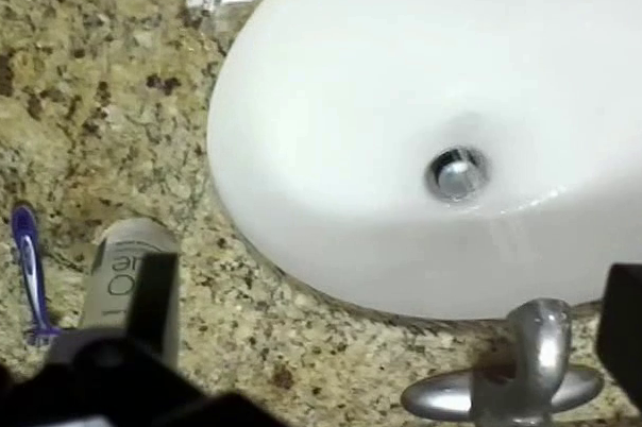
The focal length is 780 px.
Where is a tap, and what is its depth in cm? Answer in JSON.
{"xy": [506, 395], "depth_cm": 56.9}
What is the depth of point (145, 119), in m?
0.501
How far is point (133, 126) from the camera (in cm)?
50.3
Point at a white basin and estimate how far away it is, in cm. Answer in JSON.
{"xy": [577, 15], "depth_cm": 48.7}
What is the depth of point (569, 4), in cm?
48.2
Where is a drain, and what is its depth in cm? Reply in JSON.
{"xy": [454, 174], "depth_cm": 56.8}
